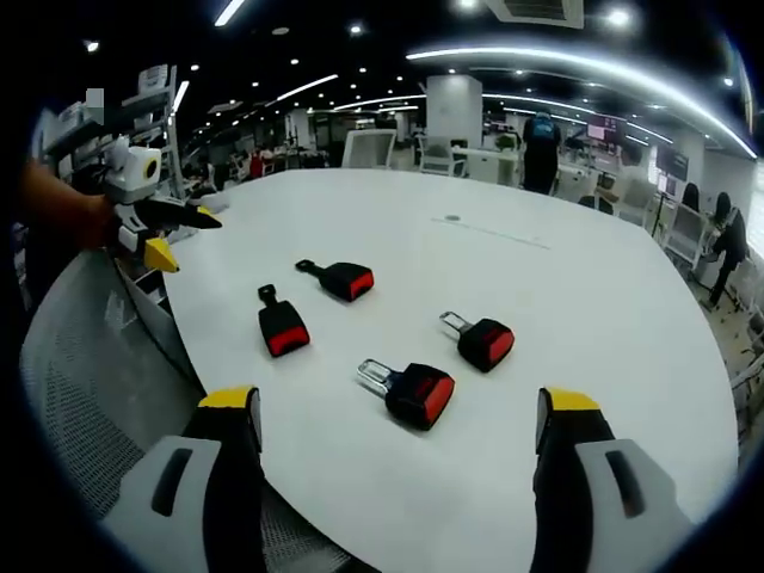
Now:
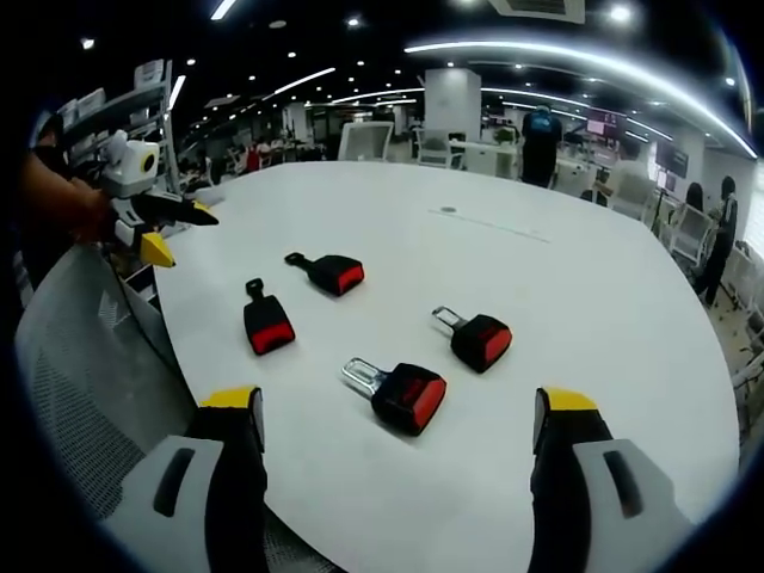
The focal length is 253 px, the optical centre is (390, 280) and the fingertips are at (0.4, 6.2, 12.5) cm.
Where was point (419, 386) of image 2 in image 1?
[430, 383]
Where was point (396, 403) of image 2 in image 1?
[408, 400]
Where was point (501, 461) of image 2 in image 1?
[506, 456]
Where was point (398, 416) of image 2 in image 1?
[410, 412]
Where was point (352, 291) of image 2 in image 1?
[363, 297]
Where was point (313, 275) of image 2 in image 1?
[324, 281]
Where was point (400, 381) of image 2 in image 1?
[412, 379]
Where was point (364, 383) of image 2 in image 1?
[378, 383]
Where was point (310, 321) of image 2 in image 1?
[325, 326]
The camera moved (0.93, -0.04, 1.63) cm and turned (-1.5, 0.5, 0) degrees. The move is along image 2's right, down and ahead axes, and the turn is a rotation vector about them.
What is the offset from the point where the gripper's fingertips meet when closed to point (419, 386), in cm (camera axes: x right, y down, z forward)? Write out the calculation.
In image 1: (430, 383)
Lens distortion: too large to triangulate
Depth ≈ 18.2 cm
Right of the camera ≈ 2.3 cm
Down from the camera ≈ 8.1 cm
From the fingertips = (right, down, depth) − fingertips = (2.3, 8.1, 18.2) − (0.4, 6.2, 12.5) = (1.9, 1.9, 5.7) cm
Between the fingers? no
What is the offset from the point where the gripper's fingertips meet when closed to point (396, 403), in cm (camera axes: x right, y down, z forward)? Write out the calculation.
In image 1: (408, 400)
Lens distortion: too large to triangulate
Depth ≈ 17.3 cm
Right of the camera ≈ 0.4 cm
Down from the camera ≈ 9.2 cm
From the fingertips = (right, down, depth) − fingertips = (0.4, 9.2, 17.3) − (0.4, 6.2, 12.5) = (0.0, 3.0, 4.8) cm
Between the fingers? no
